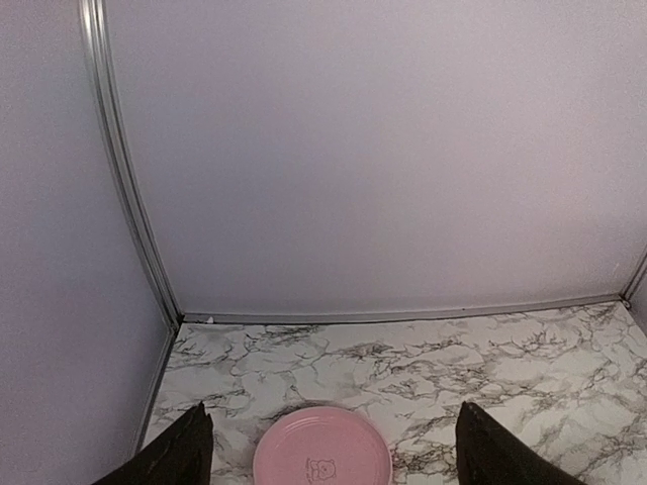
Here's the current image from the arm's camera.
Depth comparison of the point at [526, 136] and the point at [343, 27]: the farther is the point at [526, 136].
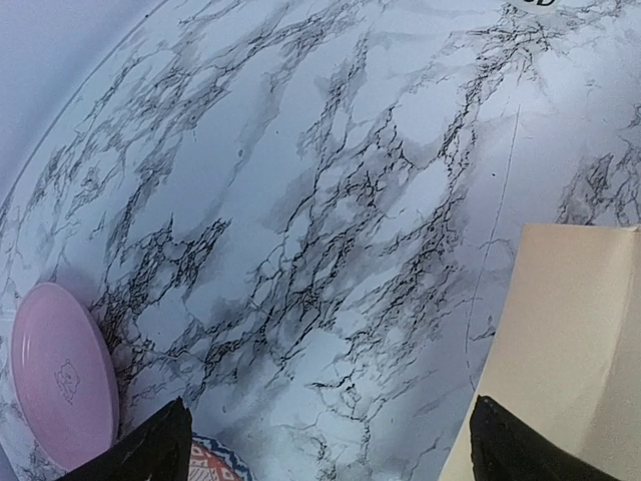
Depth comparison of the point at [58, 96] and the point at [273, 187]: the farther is the point at [58, 96].
